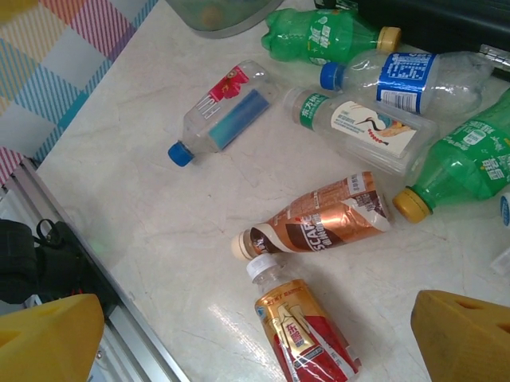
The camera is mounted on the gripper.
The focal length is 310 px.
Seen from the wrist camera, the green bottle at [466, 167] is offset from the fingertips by 16.9 centimeters right.
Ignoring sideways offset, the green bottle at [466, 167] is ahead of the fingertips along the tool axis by 16.3 centimeters.
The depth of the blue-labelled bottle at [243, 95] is 37.6 centimeters.
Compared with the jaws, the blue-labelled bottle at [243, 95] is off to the left.
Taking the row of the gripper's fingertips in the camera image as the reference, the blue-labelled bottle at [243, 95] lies above it.
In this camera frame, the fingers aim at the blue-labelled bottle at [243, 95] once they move up.
